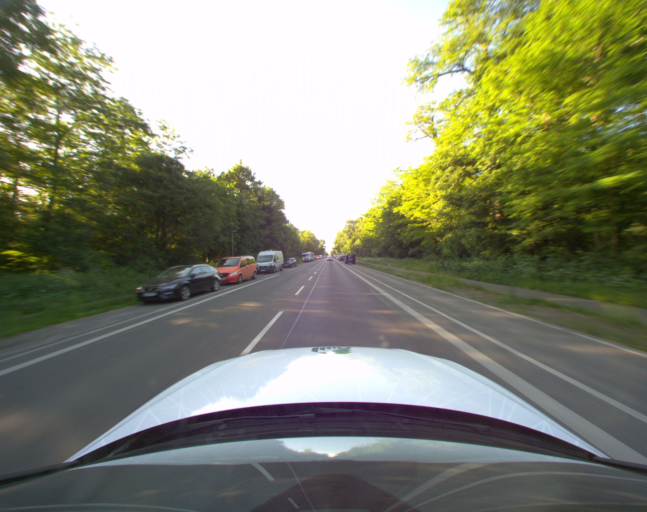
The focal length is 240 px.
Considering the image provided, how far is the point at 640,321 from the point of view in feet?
18.4

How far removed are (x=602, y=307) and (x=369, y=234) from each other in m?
50.7

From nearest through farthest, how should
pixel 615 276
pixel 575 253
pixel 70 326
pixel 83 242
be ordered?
pixel 70 326 < pixel 615 276 < pixel 575 253 < pixel 83 242

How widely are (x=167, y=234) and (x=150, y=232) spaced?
1.91 meters

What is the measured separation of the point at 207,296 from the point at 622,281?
15890mm

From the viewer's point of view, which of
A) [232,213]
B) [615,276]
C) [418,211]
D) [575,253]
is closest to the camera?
[615,276]

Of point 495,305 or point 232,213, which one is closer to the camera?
point 495,305

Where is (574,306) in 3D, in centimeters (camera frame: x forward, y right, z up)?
(669, 680, -142)

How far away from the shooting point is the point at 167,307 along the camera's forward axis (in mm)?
8491

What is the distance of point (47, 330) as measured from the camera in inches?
243

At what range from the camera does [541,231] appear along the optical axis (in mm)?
13011

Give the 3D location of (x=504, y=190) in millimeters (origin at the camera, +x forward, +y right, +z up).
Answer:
(13524, 9868, 3553)

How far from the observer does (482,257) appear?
16635 mm

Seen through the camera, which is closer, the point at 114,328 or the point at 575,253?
the point at 114,328

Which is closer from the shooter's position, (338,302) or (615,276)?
(338,302)

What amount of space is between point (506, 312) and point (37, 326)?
12.5 m

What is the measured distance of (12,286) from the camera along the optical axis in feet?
32.2

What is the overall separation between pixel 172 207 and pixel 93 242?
5129mm

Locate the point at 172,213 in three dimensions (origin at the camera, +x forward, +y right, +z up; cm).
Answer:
(1925, -1238, 320)

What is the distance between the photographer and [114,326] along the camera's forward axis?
20.4 feet

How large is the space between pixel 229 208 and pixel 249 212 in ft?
25.8

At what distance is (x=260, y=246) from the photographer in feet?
133

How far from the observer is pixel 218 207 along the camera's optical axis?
22046mm
